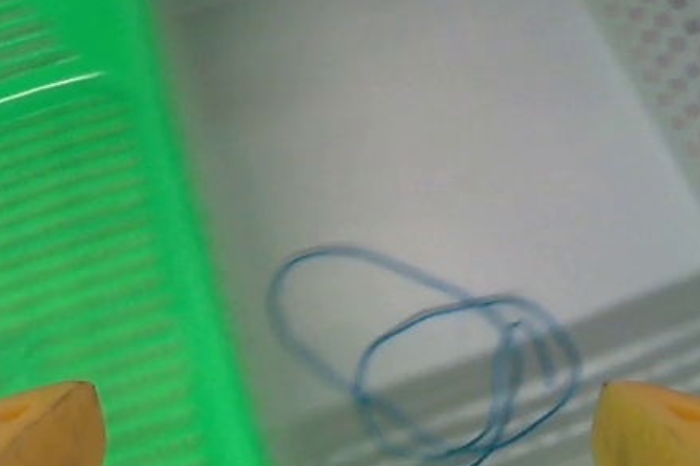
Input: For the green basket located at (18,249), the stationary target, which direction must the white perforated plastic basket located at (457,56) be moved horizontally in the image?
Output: left
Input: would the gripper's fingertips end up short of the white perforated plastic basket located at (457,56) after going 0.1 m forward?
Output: Yes.
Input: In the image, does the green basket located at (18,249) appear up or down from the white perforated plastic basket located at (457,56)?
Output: down
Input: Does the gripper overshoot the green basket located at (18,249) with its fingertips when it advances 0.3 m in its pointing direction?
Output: Yes.
